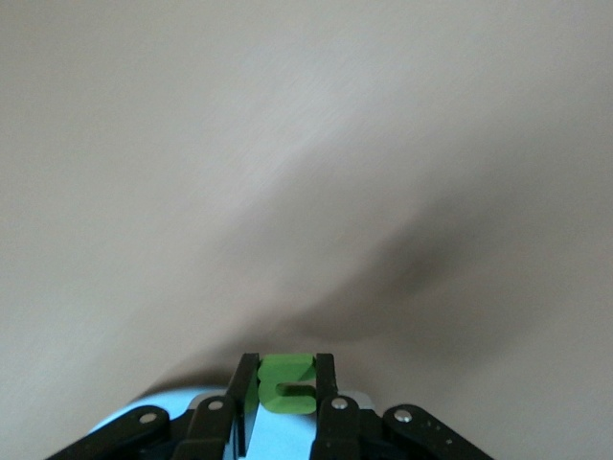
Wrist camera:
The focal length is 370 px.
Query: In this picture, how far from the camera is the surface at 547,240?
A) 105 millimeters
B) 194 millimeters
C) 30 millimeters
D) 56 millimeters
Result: B
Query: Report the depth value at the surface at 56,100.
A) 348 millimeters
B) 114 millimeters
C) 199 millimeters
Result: C
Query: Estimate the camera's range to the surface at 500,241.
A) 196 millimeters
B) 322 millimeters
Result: A
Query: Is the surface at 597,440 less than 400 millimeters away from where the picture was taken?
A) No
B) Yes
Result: B
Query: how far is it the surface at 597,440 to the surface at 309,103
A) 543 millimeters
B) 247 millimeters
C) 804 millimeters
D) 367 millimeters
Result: B
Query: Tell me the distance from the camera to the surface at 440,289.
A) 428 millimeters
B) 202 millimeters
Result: B
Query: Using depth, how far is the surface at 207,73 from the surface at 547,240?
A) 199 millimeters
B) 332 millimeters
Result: A
